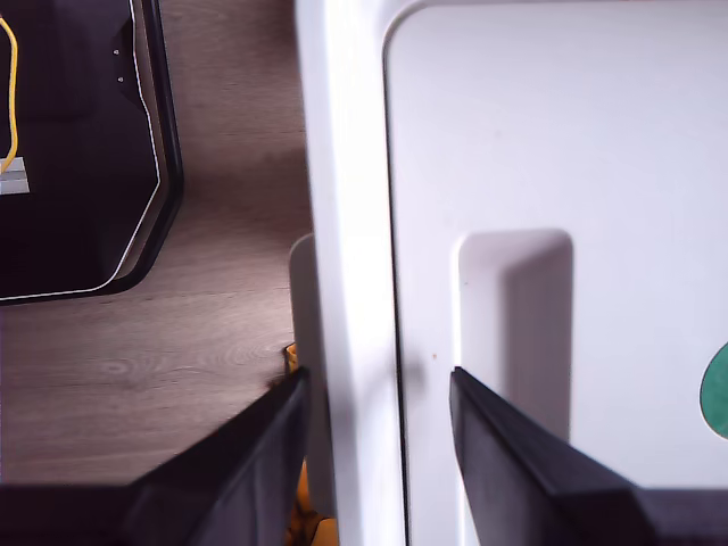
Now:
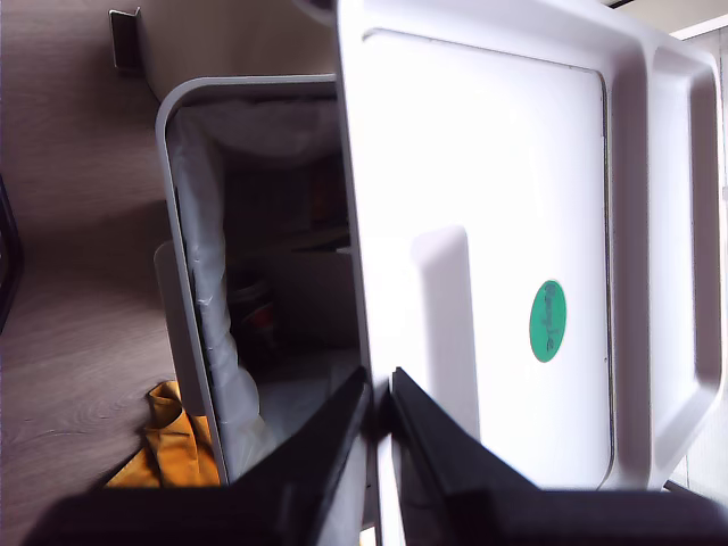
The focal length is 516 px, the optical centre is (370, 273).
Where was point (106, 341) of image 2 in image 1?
[252, 287]
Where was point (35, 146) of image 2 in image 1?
[209, 68]
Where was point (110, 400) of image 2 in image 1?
[248, 348]
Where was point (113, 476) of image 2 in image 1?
hidden
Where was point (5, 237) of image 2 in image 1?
[168, 163]
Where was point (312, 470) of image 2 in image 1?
on the gripper
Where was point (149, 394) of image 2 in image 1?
[286, 349]
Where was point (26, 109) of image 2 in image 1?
[205, 26]
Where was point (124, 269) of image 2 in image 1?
[279, 213]
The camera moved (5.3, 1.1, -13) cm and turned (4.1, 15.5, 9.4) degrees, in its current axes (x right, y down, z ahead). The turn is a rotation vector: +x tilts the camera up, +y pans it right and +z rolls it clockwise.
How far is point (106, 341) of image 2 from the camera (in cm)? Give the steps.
Same point in image 1: (252, 287)
Lens distortion: small
With the camera's turn undone = (252, 287) rotated by (-4.1, -15.5, -9.4) degrees = (98, 361)
Parallax in y = 361 - 341 = 20 px
Pixels from centre = 361 - 273 = 88 px
Depth = (focal length * move down - pixels from centre * move ahead) / parallax = (516 * 1.1 - 88 * (-13)) / 20 = (567.6 - (-1144)) / 20 = 1711.6 / 20 = 85.6 cm
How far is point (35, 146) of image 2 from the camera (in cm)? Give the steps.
Same point in image 1: (209, 68)
Lens distortion: small
With the camera's turn undone = (209, 68) rotated by (-4.1, -15.5, -9.4) degrees = (10, 128)
Parallax in x = 10 - 35 = -25 px
Pixels from centre = 10 - 370 = -360 px
Depth = (focal length * move right - pixels from centre * move ahead) / parallax = (516 * 5.3 - (-360) * (-13)) / (-25) = (2734.8 - 4680) / (-25) = -1945.2 / (-25) = 77.8 cm
